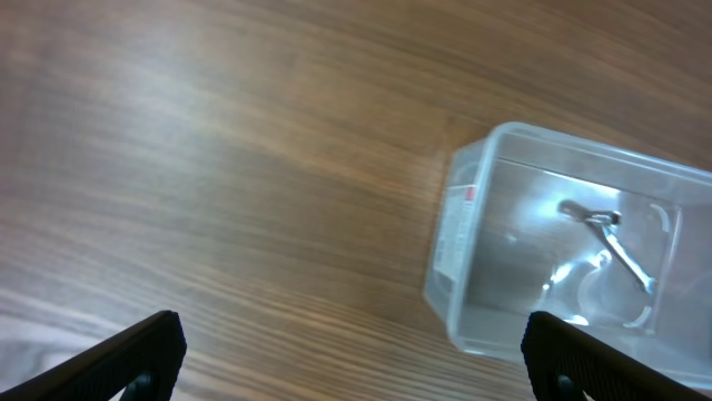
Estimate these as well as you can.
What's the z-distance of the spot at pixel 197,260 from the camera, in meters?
0.342 meters
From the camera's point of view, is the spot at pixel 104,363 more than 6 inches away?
No
